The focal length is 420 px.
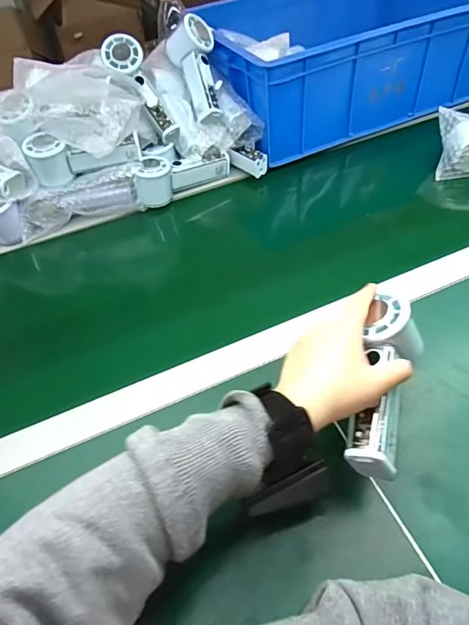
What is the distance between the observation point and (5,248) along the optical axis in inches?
24.77

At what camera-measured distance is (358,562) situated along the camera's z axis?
0.337 meters

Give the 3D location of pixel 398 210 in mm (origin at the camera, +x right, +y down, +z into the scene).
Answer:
(297, -184, 764)

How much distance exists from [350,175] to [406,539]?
0.585m

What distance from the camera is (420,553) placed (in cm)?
33.2

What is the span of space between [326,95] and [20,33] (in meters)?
2.004

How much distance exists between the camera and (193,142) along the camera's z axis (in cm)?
64.3

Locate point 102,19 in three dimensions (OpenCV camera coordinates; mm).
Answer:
(-649, -1442, 2078)

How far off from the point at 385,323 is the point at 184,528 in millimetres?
223

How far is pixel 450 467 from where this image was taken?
380 millimetres

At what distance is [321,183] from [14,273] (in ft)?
1.722

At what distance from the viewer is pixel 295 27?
87.2 cm

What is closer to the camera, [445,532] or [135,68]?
[445,532]

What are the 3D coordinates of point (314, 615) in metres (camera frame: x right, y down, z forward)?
(0.052, 0.198, 0.275)

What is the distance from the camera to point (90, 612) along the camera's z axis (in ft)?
0.728

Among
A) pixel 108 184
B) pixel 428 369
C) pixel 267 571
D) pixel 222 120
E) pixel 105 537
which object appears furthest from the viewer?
pixel 222 120

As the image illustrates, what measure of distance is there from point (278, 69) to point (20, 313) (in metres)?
0.534

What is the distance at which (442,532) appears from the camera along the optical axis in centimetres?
34.5

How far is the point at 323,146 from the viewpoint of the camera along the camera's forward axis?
71.1 cm

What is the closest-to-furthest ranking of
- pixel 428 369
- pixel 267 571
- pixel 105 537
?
pixel 105 537
pixel 267 571
pixel 428 369

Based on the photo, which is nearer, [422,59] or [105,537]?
[105,537]

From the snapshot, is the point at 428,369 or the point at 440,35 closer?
the point at 428,369

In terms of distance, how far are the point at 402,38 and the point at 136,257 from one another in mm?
536
